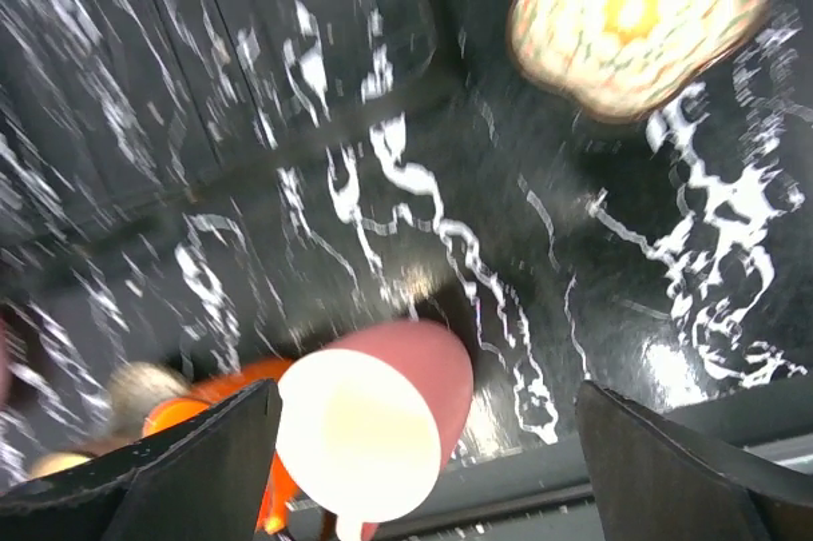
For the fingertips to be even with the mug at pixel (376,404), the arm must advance 1.5 inches.
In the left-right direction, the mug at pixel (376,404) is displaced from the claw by 0.9 inches left.
